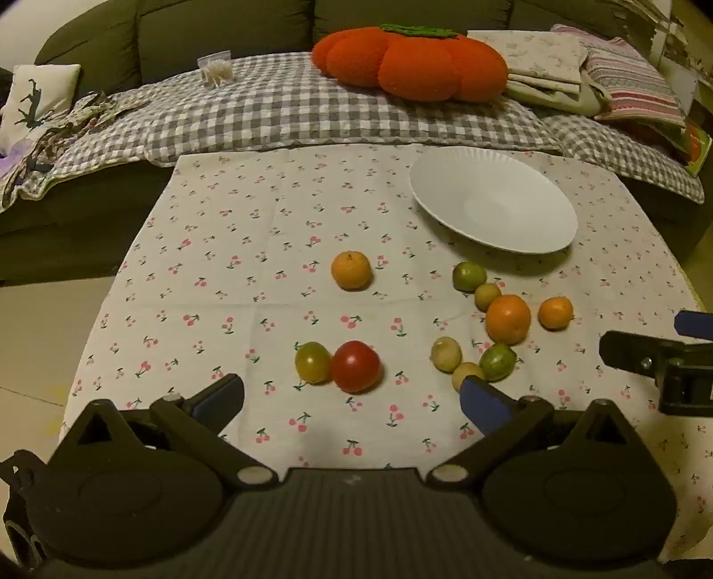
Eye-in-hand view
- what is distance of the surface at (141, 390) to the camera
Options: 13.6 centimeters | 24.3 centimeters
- 24.3 centimeters
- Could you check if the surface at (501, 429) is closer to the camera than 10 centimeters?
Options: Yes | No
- Yes
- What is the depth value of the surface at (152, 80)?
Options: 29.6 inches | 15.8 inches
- 29.6 inches
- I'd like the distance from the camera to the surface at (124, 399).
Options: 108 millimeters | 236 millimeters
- 236 millimeters
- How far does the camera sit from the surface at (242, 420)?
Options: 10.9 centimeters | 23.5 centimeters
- 23.5 centimeters
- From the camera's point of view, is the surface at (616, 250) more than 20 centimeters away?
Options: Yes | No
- Yes
